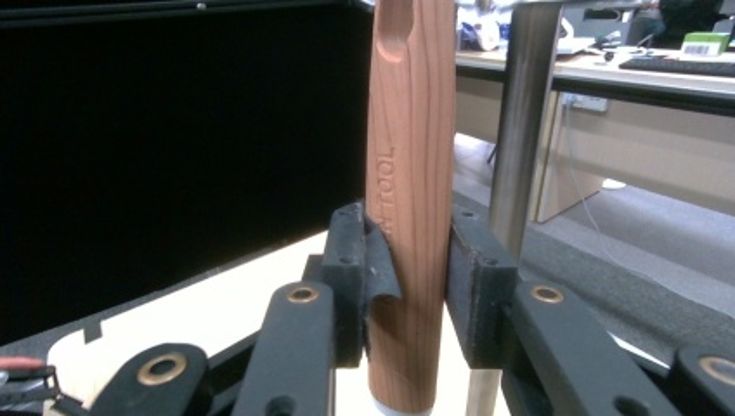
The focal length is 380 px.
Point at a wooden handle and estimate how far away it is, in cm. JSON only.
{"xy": [411, 68], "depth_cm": 7.8}
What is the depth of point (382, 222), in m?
0.091
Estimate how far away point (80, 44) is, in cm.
49.3
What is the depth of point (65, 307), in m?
0.594
